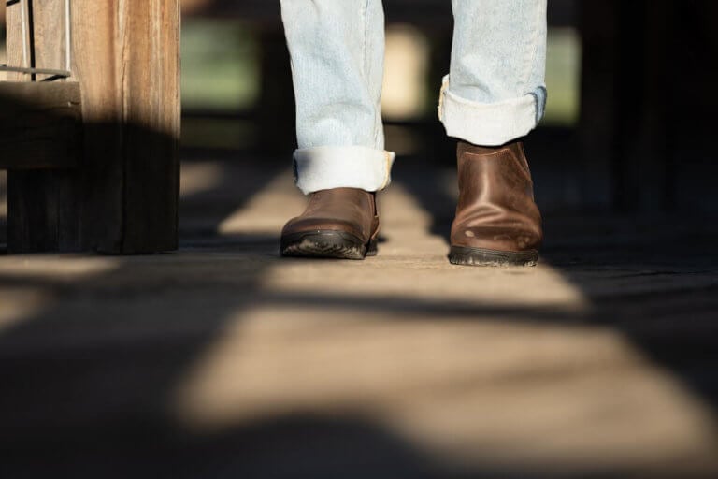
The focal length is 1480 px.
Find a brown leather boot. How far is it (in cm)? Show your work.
Pixel: (495, 208)
Edge pixels: (492, 148), (497, 265)
Apparent size = sqrt((497 - 492)**2 + (265 - 148)**2) = 117 px
Real size ~ 14.5 cm
Distance = focal length * real size / apparent size = 1480 * 14.5 / 117 = 183.4 cm
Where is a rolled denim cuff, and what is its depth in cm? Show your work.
Pixel: (490, 117)
Edge pixels: (438, 117), (542, 116)
Apparent size = sqrt((542 - 438)**2 + (117 - 116)**2) = 104 px
Real size ~ 12.9 cm
Distance = focal length * real size / apparent size = 1480 * 12.9 / 104 = 183.6 cm
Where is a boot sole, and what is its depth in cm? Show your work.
Pixel: (326, 245)
Edge pixels: (280, 244), (376, 247)
Apparent size = sqrt((376 - 280)**2 + (247 - 244)**2) = 96 px
Real size ~ 11.6 cm
Distance = focal length * real size / apparent size = 1480 * 11.6 / 96 = 178.8 cm
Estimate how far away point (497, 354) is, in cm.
131.3
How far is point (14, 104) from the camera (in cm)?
178.8
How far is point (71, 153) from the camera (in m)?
1.844
